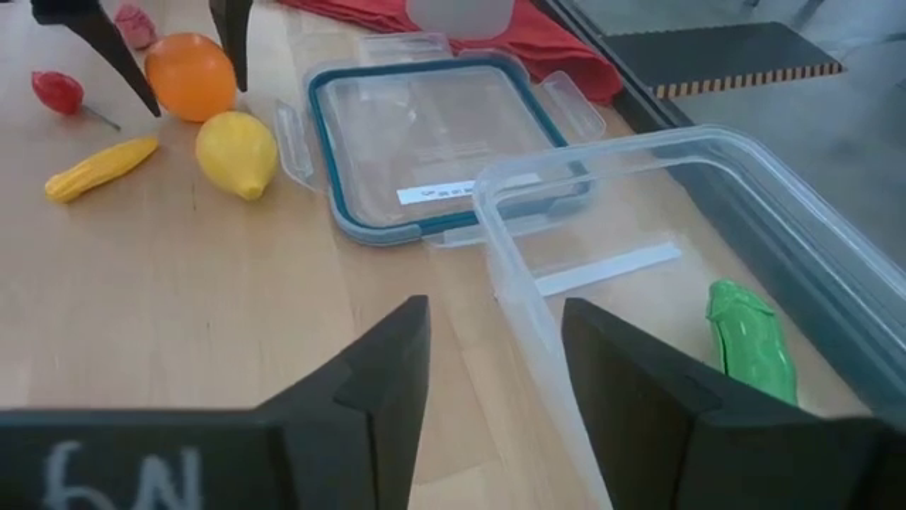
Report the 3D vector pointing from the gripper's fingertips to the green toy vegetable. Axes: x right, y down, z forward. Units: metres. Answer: 0.130, 0.031, 0.101
